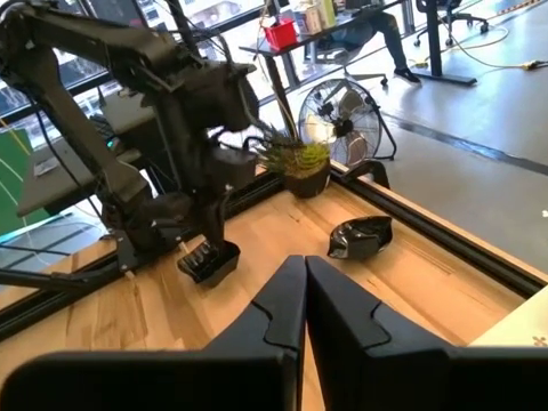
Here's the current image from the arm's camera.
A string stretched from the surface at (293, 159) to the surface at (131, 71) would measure 33 centimetres.
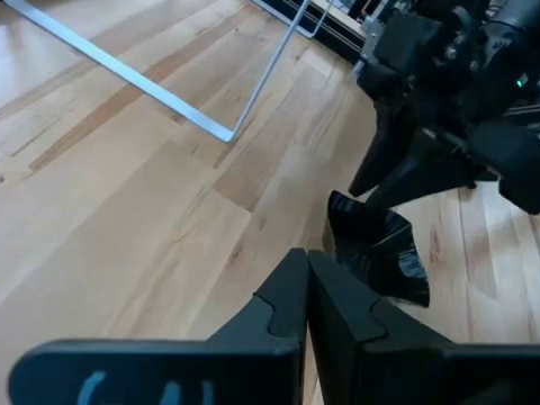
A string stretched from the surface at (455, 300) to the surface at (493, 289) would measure 7 centimetres.
